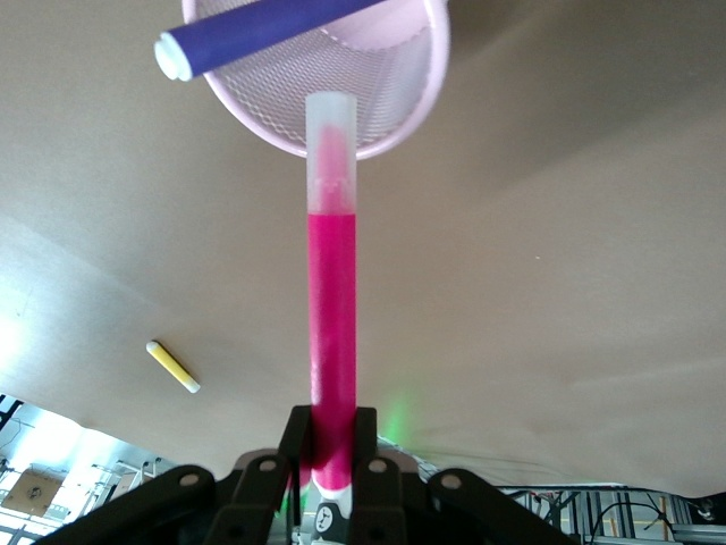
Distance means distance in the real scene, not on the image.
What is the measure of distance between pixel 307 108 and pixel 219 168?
0.222 m

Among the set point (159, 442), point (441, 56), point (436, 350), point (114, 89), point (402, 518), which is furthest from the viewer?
point (159, 442)

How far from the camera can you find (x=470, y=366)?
47.2 cm

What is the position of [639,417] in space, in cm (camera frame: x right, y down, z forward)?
(30.5, 16.0, 48.6)

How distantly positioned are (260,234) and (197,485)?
0.935 ft

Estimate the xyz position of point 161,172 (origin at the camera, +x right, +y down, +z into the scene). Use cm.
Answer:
(-15.9, -8.0, 34.1)

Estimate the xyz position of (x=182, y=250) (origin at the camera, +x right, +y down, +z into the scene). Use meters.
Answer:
(-0.174, -0.023, 0.415)

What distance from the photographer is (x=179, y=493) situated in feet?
0.344

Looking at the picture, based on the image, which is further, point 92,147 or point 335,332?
point 92,147

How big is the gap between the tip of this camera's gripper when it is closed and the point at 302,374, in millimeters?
420

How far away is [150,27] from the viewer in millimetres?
254

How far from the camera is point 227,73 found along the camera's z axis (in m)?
0.165

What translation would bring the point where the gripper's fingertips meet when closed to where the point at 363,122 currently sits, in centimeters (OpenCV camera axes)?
(1.0, -12.3, 1.9)

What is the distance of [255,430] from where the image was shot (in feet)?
2.631

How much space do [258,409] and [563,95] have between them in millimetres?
633

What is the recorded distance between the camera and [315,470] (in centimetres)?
14.5

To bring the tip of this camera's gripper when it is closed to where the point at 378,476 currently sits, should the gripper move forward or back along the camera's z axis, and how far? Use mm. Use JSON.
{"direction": "back", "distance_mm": 50}

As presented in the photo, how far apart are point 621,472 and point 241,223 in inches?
24.49

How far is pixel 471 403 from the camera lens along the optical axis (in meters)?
0.541

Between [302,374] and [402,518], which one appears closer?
[402,518]

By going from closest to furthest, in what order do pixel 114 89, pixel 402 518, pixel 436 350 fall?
pixel 402 518 → pixel 114 89 → pixel 436 350

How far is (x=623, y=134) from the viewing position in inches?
9.73

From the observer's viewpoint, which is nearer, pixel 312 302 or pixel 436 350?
pixel 312 302

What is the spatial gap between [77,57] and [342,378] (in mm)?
283

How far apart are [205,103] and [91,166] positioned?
13.8 cm

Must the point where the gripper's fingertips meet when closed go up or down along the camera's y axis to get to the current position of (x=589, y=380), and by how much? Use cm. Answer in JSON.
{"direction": "down", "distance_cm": 5.0}

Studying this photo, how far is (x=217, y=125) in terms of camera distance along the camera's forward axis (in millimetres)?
297
